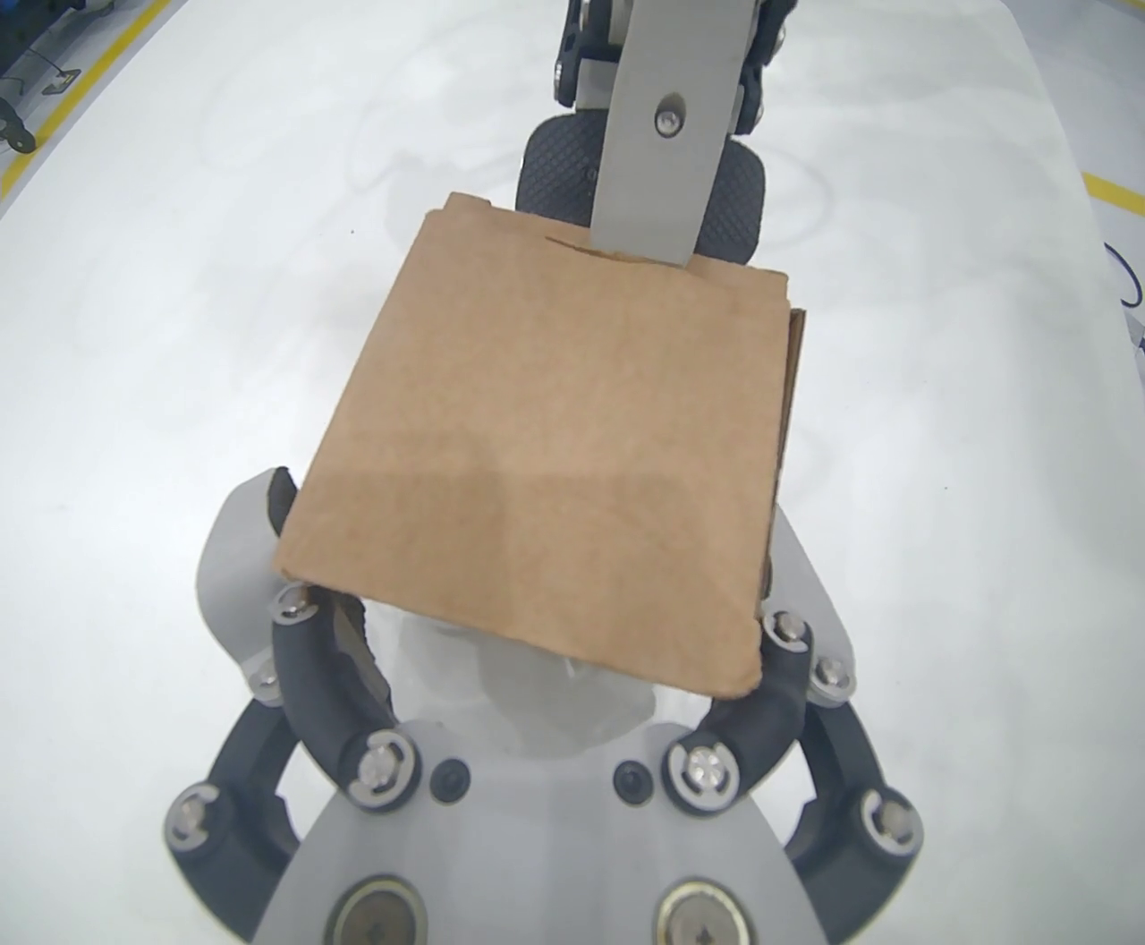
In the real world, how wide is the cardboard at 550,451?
7.9 centimeters
